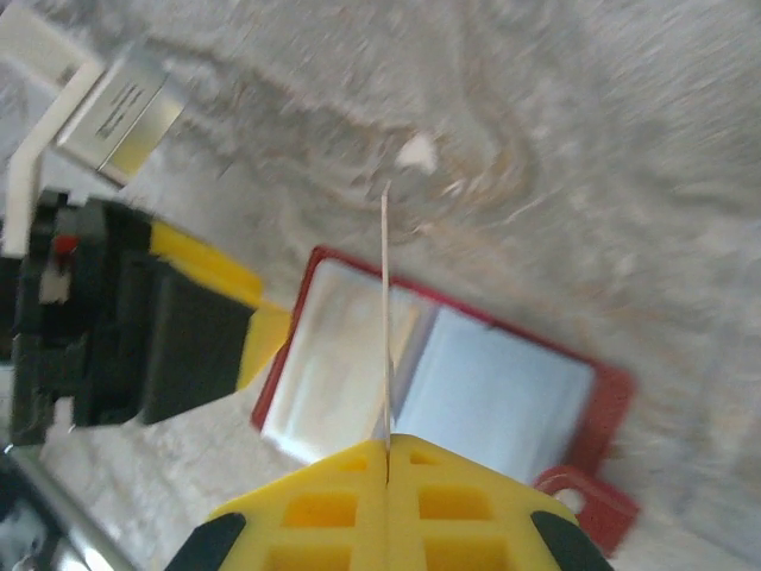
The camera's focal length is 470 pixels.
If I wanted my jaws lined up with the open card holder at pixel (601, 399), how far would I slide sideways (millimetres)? 82 mm right
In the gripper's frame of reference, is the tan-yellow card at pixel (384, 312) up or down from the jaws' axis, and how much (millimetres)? 25 mm down
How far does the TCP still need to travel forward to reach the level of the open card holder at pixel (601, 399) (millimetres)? 70 mm
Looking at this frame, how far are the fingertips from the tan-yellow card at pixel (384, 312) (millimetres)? 112 mm
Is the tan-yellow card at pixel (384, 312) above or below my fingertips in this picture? above
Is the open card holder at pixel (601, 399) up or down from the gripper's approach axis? down
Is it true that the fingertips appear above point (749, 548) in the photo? yes
